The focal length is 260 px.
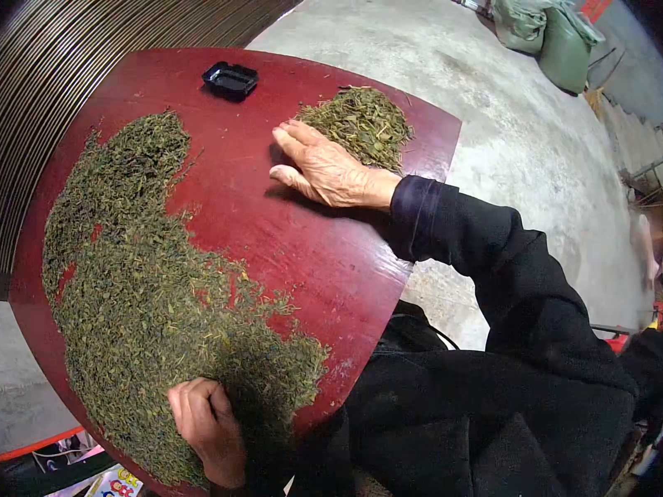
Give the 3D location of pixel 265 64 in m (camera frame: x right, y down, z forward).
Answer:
(-0.112, -0.324, 0.350)

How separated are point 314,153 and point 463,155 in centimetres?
99.8

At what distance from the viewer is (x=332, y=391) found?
0.912 feet

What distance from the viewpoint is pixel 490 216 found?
0.23 m

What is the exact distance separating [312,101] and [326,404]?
0.42 m

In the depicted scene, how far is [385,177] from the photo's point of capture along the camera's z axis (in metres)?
0.28

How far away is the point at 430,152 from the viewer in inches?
12.84

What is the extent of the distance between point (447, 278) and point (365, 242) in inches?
26.85

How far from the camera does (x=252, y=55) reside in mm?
353

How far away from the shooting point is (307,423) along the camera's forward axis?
0.27 m

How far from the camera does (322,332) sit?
291mm

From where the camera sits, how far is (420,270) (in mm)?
874

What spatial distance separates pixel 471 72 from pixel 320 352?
66.34 inches

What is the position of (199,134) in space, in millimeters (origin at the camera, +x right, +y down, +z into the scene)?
(-205, -181, 333)

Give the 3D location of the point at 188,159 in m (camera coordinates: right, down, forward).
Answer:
(-0.214, -0.135, 0.325)

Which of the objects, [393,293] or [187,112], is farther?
[187,112]

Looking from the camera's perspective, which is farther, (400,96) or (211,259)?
(400,96)

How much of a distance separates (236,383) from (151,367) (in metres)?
0.12

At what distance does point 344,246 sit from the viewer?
0.31 m

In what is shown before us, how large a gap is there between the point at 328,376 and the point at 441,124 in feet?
1.28

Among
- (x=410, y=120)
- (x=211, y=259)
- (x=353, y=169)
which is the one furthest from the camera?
(x=410, y=120)

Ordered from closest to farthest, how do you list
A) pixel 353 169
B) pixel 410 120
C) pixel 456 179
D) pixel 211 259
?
pixel 353 169 → pixel 211 259 → pixel 410 120 → pixel 456 179

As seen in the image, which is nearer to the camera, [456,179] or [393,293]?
[393,293]
